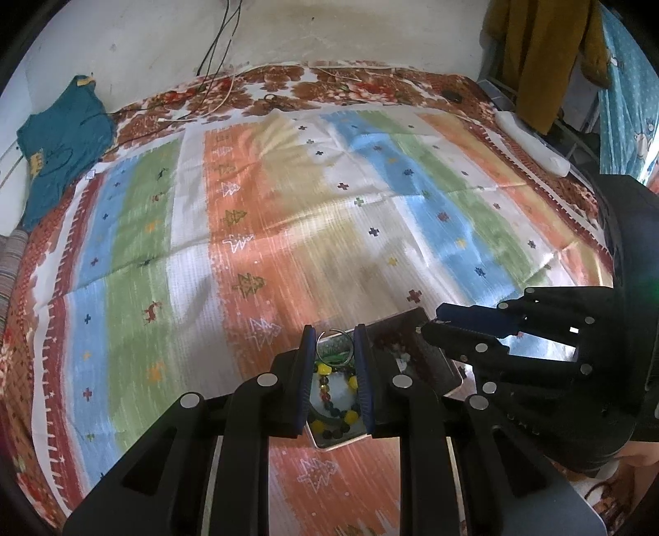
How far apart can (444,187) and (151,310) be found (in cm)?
54.5

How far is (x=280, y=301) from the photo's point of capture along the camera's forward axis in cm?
29.7

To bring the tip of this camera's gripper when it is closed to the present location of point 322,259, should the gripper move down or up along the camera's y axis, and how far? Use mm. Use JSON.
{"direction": "up", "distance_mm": 51}

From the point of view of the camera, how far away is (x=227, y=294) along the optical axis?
28.8 centimetres

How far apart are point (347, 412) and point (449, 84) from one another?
1.247 meters

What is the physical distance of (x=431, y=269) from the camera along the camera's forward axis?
0.343 meters

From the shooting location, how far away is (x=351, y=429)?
0.680 feet

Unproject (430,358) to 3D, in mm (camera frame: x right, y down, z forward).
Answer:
(97, 88, 232)

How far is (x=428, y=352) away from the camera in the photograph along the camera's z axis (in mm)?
236

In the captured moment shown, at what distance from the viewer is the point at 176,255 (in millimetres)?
292

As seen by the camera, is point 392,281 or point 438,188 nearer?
point 392,281

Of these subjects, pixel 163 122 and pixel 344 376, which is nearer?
pixel 344 376

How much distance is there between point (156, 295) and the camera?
0.880 feet

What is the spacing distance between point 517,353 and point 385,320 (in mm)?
223

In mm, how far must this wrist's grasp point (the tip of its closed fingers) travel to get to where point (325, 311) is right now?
167

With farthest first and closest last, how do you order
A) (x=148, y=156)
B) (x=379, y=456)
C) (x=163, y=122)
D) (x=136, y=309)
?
1. (x=163, y=122)
2. (x=148, y=156)
3. (x=136, y=309)
4. (x=379, y=456)

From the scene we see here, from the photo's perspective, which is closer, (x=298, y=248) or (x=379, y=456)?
(x=379, y=456)

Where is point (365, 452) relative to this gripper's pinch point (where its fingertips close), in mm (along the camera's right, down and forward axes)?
(31, 143, 72)

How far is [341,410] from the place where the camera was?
0.231m

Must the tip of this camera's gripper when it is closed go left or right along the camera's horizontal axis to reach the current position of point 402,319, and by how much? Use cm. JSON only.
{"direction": "right", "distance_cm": 6.8}

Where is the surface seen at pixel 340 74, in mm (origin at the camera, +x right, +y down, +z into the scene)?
(26, -722, 723)

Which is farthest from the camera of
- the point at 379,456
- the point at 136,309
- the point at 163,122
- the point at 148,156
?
the point at 163,122

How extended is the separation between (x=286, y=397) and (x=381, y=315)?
0.791 ft

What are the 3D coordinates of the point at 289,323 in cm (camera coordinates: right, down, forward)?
(-5.1, 5.9, 28.3)

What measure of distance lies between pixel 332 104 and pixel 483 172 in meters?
0.479

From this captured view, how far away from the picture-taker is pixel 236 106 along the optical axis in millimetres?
590

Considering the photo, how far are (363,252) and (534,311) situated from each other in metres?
0.251
